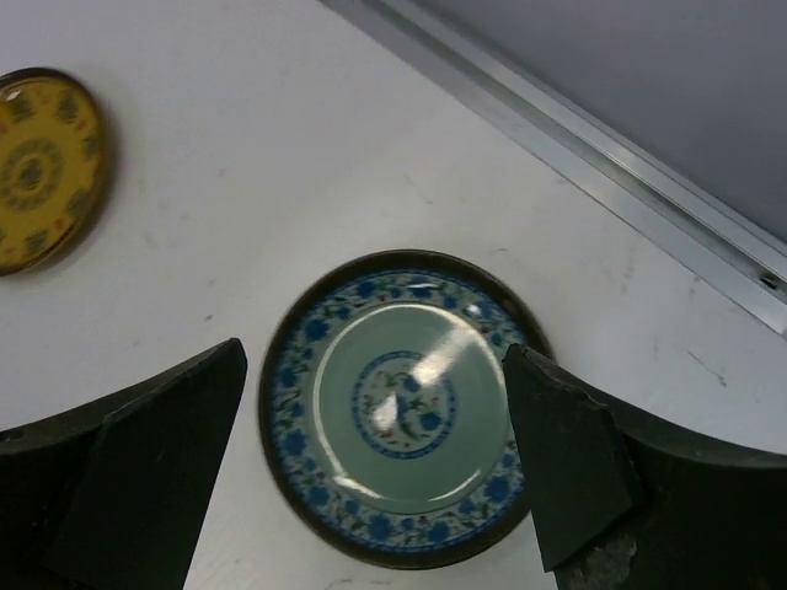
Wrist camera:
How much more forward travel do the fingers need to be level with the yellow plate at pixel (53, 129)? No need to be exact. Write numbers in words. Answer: twenty-two centimetres
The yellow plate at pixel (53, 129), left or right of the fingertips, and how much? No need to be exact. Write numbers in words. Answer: twenty-four centimetres to the left
